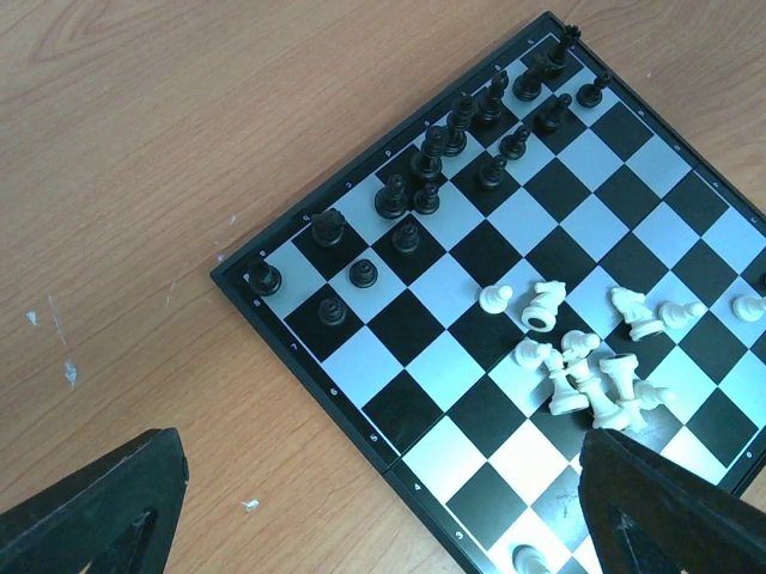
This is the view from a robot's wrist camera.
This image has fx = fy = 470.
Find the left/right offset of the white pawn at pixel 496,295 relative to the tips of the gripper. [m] 0.062 m right
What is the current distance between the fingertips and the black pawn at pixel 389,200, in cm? 18.3 cm
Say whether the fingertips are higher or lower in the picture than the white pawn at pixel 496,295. lower
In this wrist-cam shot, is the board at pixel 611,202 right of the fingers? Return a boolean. true
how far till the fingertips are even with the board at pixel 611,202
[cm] 20.9 cm
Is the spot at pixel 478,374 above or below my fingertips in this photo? above
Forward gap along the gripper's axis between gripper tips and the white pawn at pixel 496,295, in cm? 15.6 cm
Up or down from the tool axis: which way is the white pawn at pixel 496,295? down
